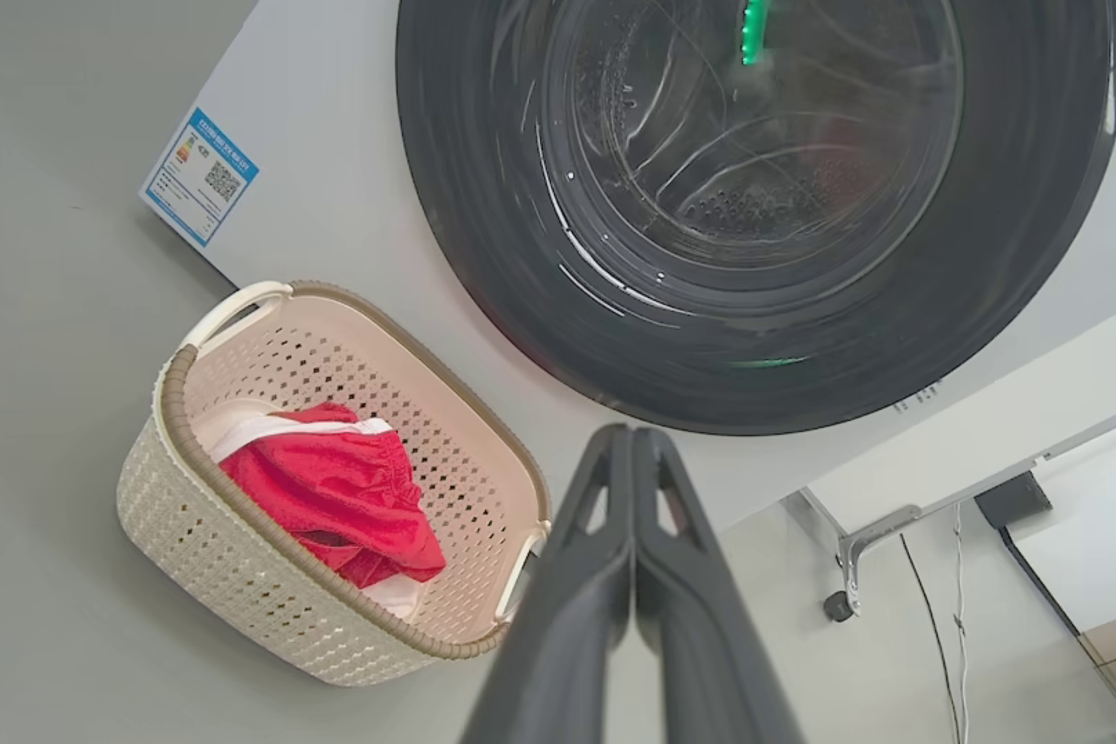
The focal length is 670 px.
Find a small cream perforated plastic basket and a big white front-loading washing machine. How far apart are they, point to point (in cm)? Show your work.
Small cream perforated plastic basket: at (312, 349), depth ≈ 52.6 cm
Big white front-loading washing machine: at (747, 131), depth ≈ 48.2 cm
Offset across the image ≈ 37.1 cm
Depth offset = 52.6 − 48.2 = 4.4 cm
Distance = √(offset across the image² + depth offset²) = √(37.1² + 4.4²) = 37.4 cm
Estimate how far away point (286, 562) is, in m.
0.388
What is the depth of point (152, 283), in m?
0.505
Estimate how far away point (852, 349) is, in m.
0.491
